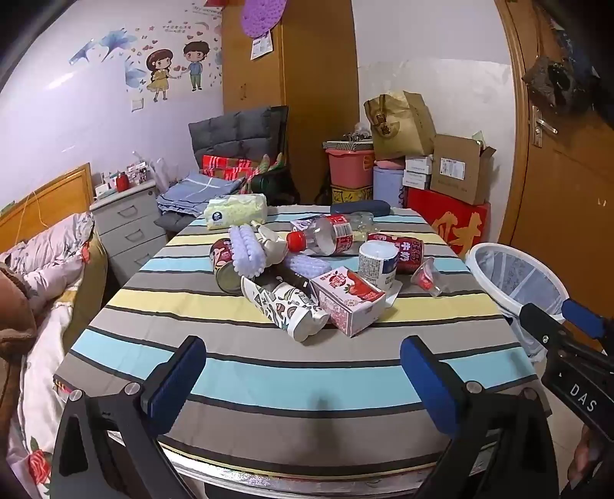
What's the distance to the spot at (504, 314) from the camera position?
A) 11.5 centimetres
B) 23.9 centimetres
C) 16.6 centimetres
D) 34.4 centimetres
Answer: B
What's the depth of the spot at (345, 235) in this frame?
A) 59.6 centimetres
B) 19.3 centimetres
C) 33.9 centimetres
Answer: C
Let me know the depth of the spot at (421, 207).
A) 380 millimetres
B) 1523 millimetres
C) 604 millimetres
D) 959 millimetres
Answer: D
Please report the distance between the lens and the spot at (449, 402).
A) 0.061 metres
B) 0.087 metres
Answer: A
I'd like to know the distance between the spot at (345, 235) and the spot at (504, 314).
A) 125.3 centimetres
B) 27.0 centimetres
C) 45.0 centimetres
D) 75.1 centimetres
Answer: B
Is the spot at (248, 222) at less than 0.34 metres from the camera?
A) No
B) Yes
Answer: A
